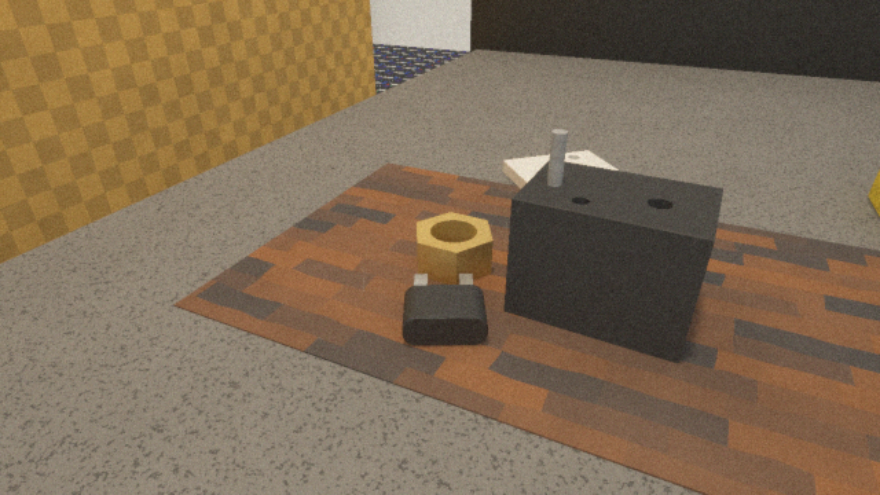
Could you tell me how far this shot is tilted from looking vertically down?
60°
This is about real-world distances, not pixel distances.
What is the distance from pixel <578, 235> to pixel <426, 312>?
7 cm
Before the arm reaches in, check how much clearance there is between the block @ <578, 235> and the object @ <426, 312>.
1 cm
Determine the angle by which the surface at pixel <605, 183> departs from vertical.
90°
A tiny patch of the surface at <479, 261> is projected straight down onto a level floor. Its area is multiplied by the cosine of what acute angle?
90°
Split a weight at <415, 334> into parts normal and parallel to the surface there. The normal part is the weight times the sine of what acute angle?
0°
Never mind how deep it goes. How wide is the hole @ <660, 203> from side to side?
1 cm
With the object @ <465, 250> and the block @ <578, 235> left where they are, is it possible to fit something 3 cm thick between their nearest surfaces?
Nope
